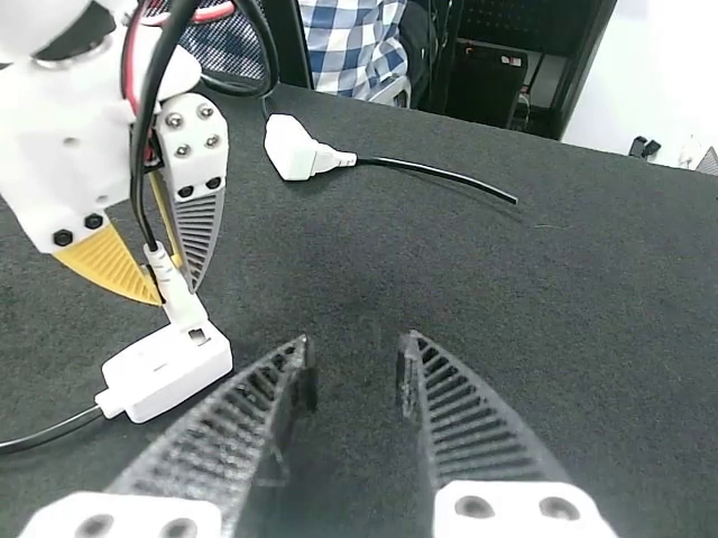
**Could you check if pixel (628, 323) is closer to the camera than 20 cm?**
nope

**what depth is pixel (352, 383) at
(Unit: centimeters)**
about 23.0 cm

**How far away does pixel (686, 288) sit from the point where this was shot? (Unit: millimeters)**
about 286 mm

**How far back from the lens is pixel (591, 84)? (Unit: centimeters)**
about 153.9 cm

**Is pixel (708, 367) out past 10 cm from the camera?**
yep

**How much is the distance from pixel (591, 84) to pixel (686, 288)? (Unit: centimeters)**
about 146.8 cm

